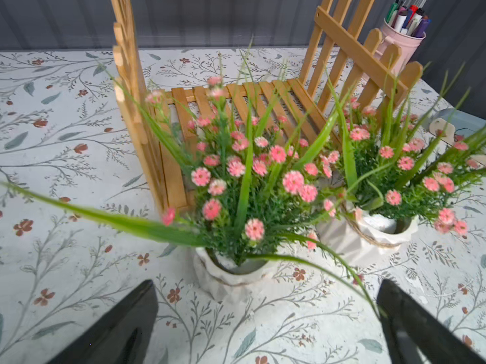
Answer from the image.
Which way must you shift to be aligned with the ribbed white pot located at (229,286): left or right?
Pretty sure it's left.
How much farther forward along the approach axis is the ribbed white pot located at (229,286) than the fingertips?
Close to 6.0 cm.
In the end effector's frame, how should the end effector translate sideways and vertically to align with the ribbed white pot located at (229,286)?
Shift 3.0 cm to the left and 8.1 cm down.
